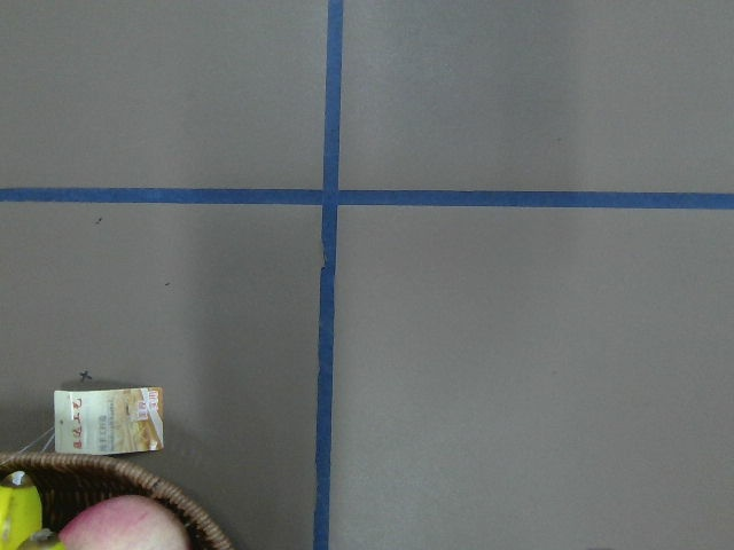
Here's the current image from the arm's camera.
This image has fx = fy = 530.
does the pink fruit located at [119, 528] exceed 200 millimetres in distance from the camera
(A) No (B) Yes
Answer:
B
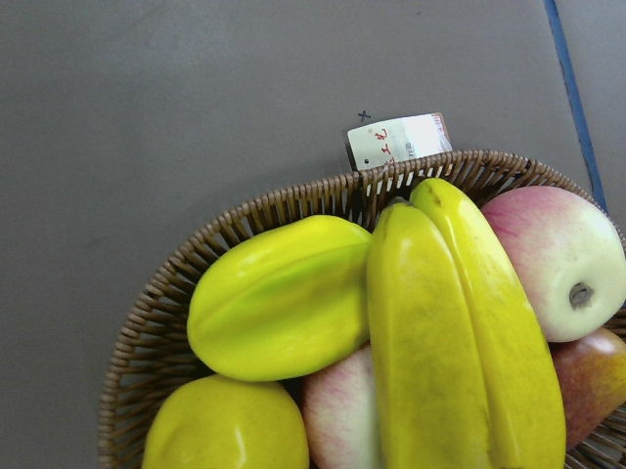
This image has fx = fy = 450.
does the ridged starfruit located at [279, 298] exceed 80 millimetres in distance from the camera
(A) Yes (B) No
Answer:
A
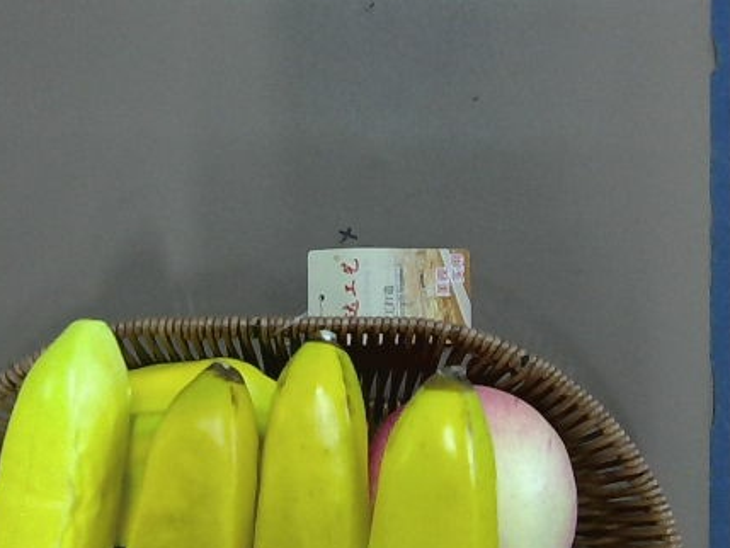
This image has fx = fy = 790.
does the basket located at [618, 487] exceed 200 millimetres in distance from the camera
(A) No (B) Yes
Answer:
B
